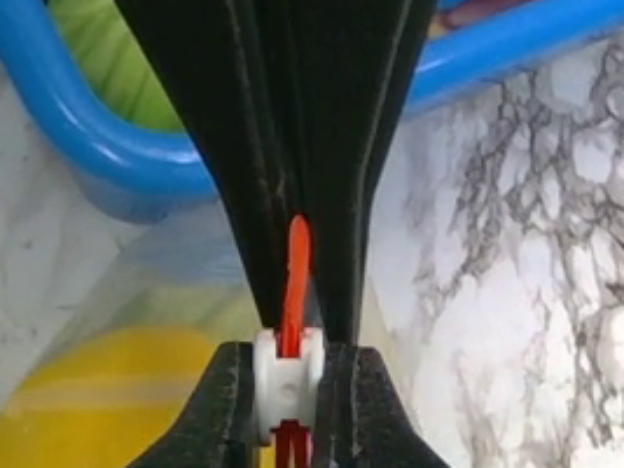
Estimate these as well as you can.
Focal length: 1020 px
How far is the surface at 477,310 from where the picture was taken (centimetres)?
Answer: About 43.6 cm.
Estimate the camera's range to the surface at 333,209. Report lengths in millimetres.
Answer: About 138 mm.
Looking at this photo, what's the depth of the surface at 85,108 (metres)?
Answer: About 0.286 m.
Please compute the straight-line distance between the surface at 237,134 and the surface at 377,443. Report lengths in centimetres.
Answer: About 4.7 cm.
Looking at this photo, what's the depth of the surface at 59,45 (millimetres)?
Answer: About 292 mm.
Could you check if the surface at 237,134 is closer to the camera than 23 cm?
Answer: Yes.
